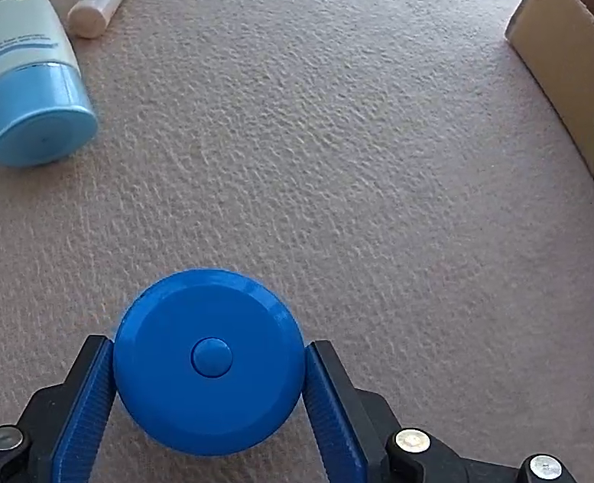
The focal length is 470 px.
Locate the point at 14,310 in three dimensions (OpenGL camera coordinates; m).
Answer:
(-0.093, -0.024, -0.136)

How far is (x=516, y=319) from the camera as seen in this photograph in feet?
0.598

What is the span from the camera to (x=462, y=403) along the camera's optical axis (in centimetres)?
16.0

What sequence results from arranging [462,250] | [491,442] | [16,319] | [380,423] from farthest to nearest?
[462,250]
[491,442]
[16,319]
[380,423]

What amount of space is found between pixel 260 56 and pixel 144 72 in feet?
0.189

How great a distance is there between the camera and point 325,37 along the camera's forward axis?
23.6 centimetres

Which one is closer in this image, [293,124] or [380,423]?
[380,423]

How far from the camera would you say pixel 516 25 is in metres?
0.272

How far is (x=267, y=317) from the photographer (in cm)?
12.0

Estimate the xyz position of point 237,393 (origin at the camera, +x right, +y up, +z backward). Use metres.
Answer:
(-0.014, -0.037, -0.110)

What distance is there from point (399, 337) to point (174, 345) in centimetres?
8.8

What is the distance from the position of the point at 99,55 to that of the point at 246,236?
117 mm

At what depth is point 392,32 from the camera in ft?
0.832

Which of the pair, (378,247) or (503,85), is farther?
(503,85)

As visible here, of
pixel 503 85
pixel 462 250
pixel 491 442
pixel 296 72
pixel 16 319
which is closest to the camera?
pixel 16 319

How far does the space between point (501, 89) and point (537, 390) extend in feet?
0.567

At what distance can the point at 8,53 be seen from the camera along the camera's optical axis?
15.0 centimetres

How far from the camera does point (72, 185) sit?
6.41 inches

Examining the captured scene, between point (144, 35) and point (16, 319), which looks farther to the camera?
point (144, 35)

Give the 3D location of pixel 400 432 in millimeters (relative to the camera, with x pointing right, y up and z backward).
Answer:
(21, -37, -86)

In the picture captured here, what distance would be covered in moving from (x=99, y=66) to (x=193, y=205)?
8.9cm

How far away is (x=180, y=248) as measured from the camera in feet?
0.532

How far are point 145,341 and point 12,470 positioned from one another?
50mm
